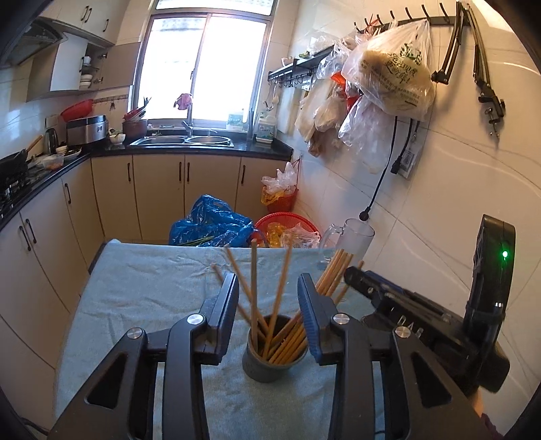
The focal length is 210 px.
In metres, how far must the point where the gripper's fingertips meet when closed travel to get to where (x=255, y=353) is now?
0.16

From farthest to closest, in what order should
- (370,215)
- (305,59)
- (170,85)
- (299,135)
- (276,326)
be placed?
(170,85), (299,135), (305,59), (370,215), (276,326)

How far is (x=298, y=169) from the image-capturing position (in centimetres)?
126.9

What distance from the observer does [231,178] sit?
1.37 meters

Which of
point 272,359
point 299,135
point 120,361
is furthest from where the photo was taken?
point 299,135

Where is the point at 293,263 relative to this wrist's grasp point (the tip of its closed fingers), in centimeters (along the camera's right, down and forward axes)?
(6.5, 6.5, 41.4)

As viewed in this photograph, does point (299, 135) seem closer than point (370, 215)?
No

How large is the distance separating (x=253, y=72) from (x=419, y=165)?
170.3 centimetres

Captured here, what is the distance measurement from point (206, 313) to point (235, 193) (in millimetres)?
1386

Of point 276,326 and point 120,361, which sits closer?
point 120,361

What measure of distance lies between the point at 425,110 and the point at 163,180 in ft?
4.64

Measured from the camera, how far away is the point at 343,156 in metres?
0.84

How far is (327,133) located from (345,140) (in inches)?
12.52

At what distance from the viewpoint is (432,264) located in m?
0.43

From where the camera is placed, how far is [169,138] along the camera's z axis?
1372 millimetres

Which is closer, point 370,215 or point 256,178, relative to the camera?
point 370,215

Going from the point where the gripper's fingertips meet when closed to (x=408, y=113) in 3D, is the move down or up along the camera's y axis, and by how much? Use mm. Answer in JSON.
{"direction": "up", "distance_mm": 340}

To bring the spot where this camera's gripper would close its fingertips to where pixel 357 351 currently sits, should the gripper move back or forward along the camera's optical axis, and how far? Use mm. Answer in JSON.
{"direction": "back", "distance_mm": 70}

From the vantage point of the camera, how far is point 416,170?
0.48 meters

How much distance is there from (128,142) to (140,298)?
139.7 centimetres

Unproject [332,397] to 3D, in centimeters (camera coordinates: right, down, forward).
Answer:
(10.8, 28.8, 24.9)

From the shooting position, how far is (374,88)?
0.41m

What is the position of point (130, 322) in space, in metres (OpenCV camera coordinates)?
(-0.259, 0.179, 0.293)

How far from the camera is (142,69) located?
3.959ft

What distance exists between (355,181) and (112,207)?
61.78 inches

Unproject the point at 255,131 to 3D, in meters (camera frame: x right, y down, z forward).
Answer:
(-0.116, -0.804, 1.655)

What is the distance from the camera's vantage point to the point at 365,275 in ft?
0.56
